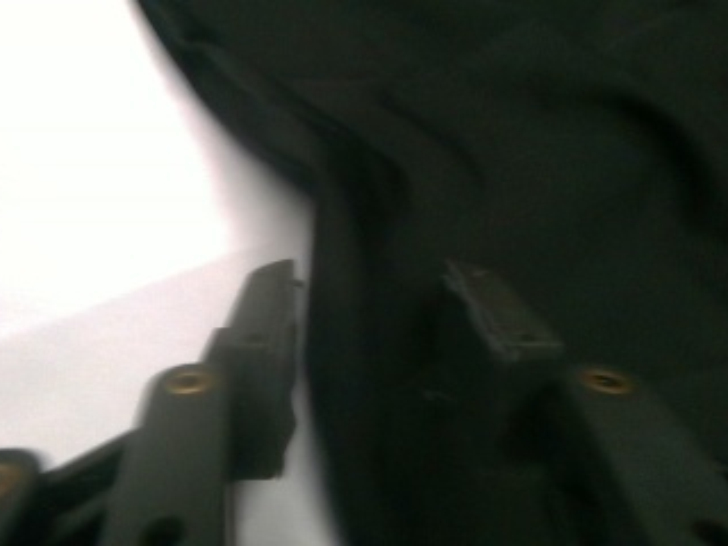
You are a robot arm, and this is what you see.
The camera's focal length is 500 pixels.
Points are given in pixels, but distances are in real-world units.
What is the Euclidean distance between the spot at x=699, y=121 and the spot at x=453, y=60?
Estimated: 10 centimetres.
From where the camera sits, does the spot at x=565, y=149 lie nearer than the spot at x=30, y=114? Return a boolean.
false
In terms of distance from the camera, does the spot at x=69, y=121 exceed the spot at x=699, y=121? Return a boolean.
false
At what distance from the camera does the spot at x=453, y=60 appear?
16 centimetres or so.
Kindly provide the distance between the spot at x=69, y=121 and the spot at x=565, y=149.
Close to 14 centimetres.
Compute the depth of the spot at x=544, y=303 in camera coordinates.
It's roughly 13 centimetres from the lens.
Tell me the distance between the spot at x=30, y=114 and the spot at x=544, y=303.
Close to 13 centimetres.
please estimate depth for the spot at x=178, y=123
Roughly 12 centimetres.
